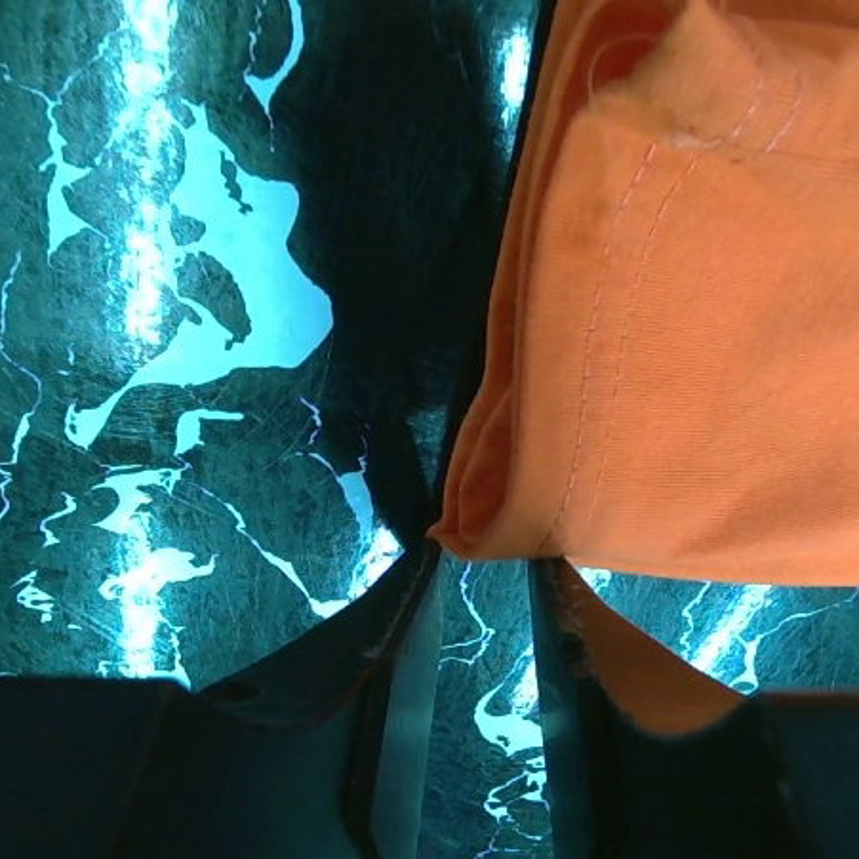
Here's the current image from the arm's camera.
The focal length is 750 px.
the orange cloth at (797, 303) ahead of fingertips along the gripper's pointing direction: 1.7 cm
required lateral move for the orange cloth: right
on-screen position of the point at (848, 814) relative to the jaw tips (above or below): below
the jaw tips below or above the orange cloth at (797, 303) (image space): below
